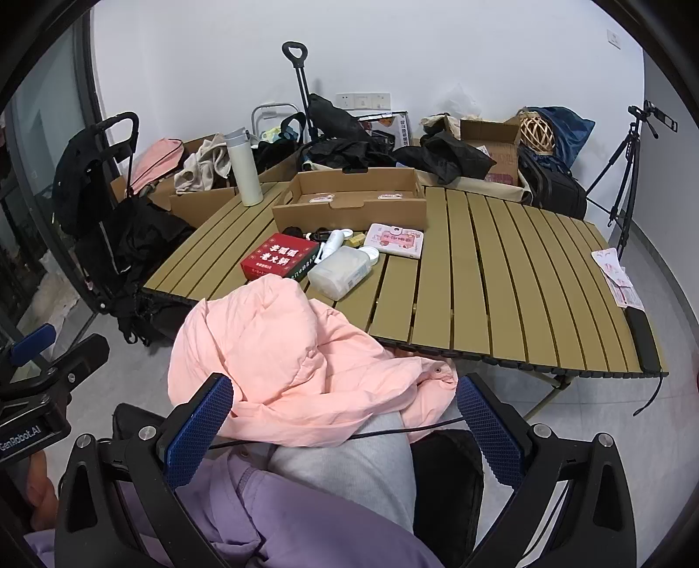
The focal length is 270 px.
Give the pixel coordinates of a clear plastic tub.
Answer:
(341, 271)

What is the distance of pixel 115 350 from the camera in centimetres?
99.1

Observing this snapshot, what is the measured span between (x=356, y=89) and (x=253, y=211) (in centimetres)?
83.6

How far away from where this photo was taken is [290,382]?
0.257 meters

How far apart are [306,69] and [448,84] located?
65.7 centimetres

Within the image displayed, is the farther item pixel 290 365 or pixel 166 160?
pixel 166 160

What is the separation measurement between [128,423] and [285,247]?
0.400 metres

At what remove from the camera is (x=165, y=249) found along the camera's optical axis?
2.705ft

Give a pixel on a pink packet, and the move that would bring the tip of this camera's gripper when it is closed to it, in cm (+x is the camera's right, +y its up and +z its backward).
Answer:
[395,240], offset (9.4, 14.0, -35.5)

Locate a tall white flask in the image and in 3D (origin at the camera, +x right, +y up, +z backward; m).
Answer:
[243, 168], at (-0.268, 0.341, -0.621)

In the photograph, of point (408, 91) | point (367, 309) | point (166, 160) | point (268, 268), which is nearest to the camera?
point (367, 309)

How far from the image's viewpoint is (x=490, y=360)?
317mm

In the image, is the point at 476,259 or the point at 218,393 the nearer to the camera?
the point at 218,393

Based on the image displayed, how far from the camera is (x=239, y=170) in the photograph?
62.3 cm

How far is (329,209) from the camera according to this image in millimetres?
518

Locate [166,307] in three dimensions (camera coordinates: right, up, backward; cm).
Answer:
(-62.3, -3.7, -79.6)

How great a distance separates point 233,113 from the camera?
1.155m

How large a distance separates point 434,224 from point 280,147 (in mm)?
717

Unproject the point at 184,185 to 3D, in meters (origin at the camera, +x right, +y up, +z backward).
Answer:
(-0.635, 0.445, -0.867)

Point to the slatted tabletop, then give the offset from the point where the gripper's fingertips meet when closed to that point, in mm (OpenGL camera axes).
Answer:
(502,279), offset (278, 66, -286)

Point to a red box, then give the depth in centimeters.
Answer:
(279, 258), 45.8 centimeters

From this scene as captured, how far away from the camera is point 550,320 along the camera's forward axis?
343 mm

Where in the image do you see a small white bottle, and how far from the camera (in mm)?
(333, 240), 491 mm
